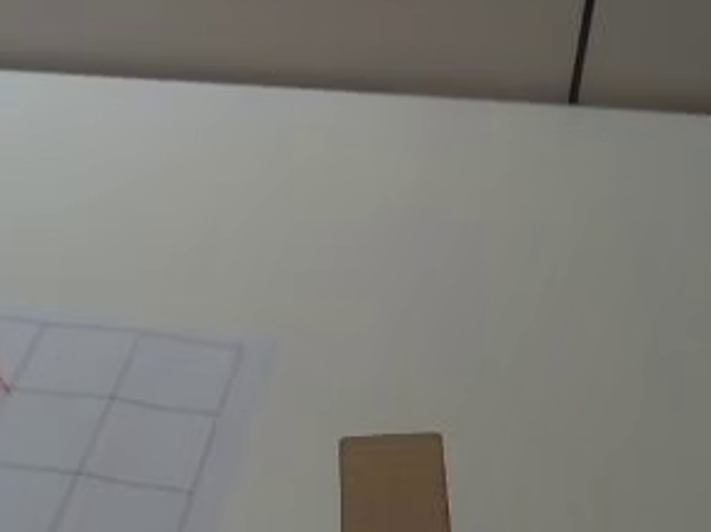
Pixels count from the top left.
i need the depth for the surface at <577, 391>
328 mm

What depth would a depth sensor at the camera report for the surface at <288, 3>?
437 mm

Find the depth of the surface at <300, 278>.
367 mm

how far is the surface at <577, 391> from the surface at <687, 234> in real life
92 mm

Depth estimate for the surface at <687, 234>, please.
378 mm

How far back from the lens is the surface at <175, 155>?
418 mm

